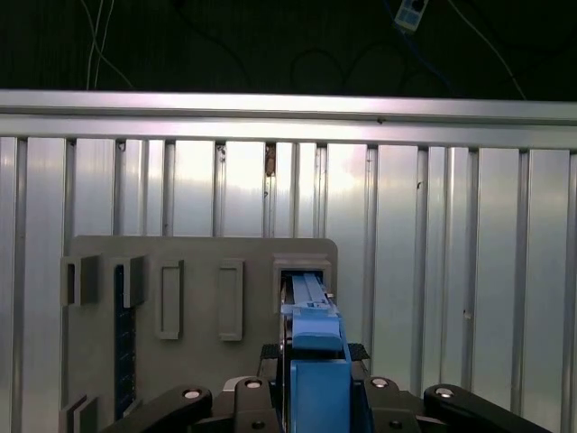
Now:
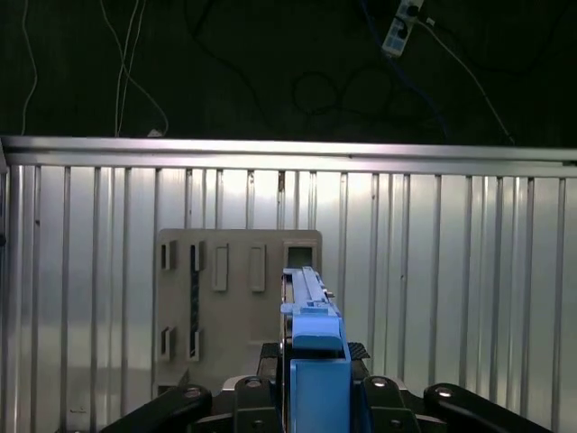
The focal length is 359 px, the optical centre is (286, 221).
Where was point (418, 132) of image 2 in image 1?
hidden
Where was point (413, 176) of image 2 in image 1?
[483, 151]
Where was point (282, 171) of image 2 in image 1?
[272, 143]
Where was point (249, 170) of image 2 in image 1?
[218, 142]
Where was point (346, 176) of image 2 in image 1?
[375, 151]
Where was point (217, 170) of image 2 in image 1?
[166, 141]
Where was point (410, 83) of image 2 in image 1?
[427, 63]
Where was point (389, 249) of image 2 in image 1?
[444, 270]
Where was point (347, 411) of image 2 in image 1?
on the gripper
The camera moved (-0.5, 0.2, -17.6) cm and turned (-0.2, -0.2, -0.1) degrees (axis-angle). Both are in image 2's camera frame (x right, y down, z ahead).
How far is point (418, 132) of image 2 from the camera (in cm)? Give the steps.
Match in image 1: hidden, so can't triangulate
Depth by eye ~ 126.0 cm
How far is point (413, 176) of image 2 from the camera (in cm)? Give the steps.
Match in image 1: (483, 151)
Lens distortion: small
With the camera's turn undone = (483, 151) rotated by (0.2, 0.2, 0.1) degrees = (485, 150)
Parallax in x = 485 - 413 = 72 px
Pixels from centre = 485 - 286 = 199 px
Depth = (focal length * move right - pixels from centre * move ahead) / parallax = (359 * (-0.5) - 199 * (-17.6)) / 72 = (-179.5 - (-3502.4)) / 72 = 3322.9 / 72 = 46.2 cm
